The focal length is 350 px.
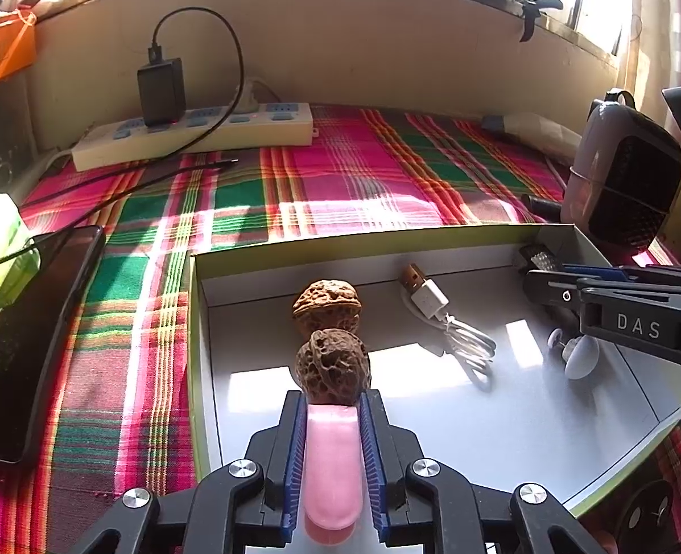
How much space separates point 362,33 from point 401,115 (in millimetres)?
129

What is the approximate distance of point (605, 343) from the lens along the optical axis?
0.586ft

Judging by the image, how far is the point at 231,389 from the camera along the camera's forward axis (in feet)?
0.453

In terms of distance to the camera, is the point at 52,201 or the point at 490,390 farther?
the point at 52,201

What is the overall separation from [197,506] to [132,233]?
0.207m

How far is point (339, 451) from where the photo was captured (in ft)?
0.325

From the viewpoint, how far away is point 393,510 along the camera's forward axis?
0.210 ft

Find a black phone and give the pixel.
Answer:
[25,340]

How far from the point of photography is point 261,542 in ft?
0.191

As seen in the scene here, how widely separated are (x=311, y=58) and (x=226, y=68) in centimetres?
10.8

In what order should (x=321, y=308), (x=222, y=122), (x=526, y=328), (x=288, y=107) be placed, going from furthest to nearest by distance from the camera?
(x=288, y=107) > (x=222, y=122) > (x=526, y=328) > (x=321, y=308)

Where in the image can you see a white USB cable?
(452, 323)

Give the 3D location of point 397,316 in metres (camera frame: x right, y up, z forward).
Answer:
(0.029, -0.020, 0.176)

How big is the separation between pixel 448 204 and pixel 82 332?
0.272 metres

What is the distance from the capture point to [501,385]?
6.00 inches

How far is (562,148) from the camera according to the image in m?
0.385

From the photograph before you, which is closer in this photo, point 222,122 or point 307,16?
point 222,122

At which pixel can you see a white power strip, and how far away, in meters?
[195,130], 0.296 meters

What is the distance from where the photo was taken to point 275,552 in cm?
9.2

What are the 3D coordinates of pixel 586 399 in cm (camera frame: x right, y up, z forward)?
(13.5, -6.3, 14.8)
